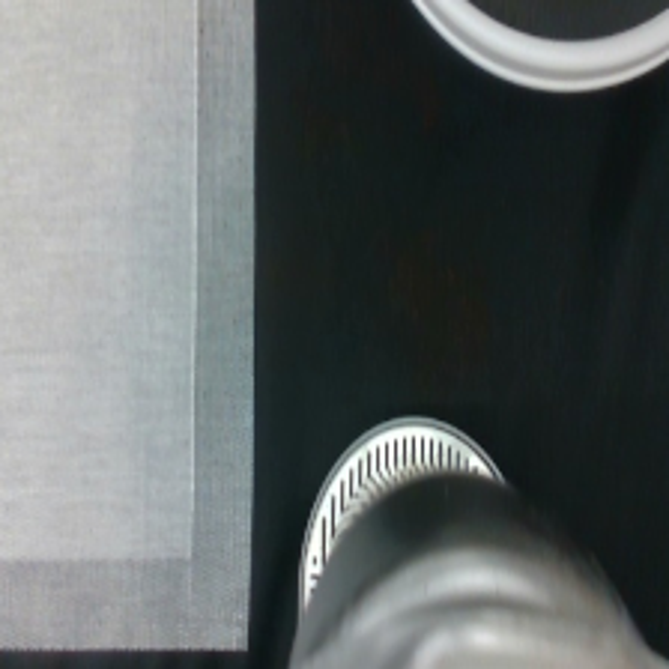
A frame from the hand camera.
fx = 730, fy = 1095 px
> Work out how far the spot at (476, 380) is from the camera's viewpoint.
50.2 centimetres
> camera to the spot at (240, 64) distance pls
52.5 centimetres
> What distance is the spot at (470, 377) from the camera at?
50.2 centimetres
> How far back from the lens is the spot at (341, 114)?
51.8 centimetres
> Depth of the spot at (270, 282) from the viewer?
51.4 centimetres
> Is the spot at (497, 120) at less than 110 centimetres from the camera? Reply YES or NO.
YES
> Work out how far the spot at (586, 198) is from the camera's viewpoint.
50.6 centimetres
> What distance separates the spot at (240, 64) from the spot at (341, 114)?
7.7 centimetres
